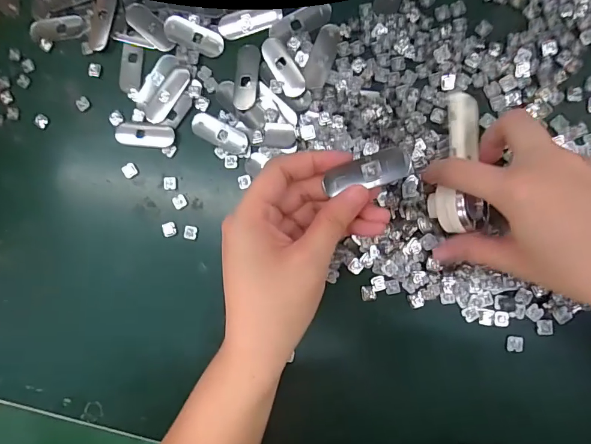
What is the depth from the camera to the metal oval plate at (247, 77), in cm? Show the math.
Edge pixels: (250, 44), (243, 111)
Real span across the line of sight ≈ 5.2 cm
Span in pixels = sqrt((250 - 243)^2 + (111 - 44)^2) = 67 px
Focal length ≈ 400 px
Distance = focal length * real span / span in pixels = 400 * 5.2 / 67 = 31.0 cm
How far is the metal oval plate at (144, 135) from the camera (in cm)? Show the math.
Edge pixels: (114, 132), (175, 138)
Real span across the line of sight ≈ 4.9 cm
Span in pixels = sqrt((175 - 114)^2 + (138 - 132)^2) = 61 px
Distance = focal length * real span / span in pixels = 400 * 4.9 / 61 = 32.1 cm
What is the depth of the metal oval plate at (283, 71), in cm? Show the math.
Edge pixels: (266, 39), (300, 95)
Real span across the line of sight ≈ 5.0 cm
Span in pixels = sqrt((300 - 266)^2 + (95 - 39)^2) = 66 px
Distance = focal length * real span / span in pixels = 400 * 5.0 / 66 = 30.3 cm
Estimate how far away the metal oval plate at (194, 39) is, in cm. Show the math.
Edge pixels: (163, 23), (223, 49)
Real span across the line of sight ≈ 5.1 cm
Span in pixels = sqrt((223 - 163)^2 + (49 - 23)^2) = 65 px
Distance = focal length * real span / span in pixels = 400 * 5.1 / 65 = 31.4 cm
